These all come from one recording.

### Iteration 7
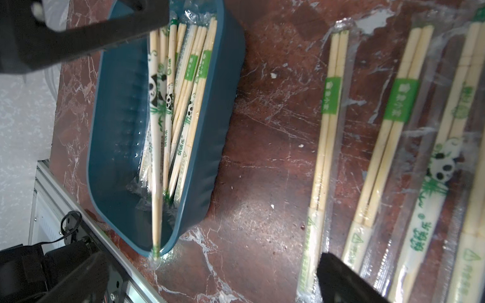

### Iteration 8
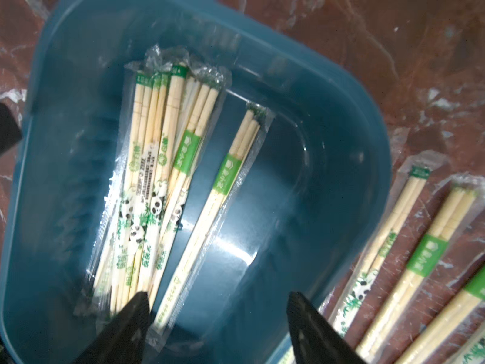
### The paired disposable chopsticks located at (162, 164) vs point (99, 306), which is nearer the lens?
paired disposable chopsticks located at (162, 164)

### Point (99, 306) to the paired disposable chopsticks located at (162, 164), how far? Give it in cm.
13.9

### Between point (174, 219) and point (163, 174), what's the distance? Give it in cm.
3.7

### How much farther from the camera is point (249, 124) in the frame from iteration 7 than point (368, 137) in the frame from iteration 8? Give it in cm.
12.9

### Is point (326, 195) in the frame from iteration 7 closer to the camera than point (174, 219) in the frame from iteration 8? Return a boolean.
false

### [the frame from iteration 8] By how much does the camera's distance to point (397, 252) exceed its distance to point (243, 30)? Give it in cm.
8.5

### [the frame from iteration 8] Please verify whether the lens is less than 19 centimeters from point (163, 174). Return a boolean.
true

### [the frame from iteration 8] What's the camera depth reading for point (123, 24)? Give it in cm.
9.2

